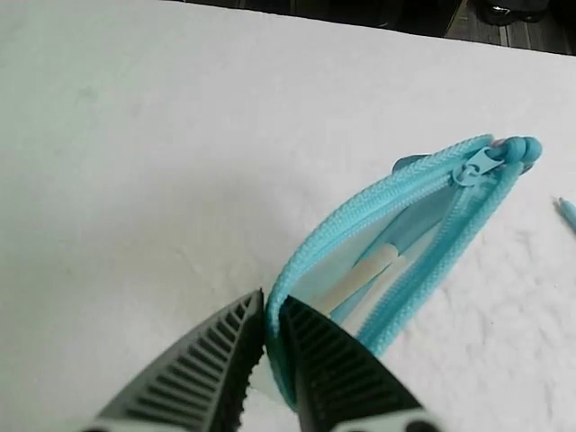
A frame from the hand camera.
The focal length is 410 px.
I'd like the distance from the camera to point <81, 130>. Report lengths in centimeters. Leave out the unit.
39.4
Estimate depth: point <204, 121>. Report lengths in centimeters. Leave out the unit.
40.1
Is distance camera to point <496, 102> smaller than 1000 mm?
yes
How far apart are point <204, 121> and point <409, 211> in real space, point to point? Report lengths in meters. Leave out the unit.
0.284
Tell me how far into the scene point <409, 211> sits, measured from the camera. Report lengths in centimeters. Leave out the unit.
16.7
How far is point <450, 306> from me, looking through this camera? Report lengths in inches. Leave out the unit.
13.1
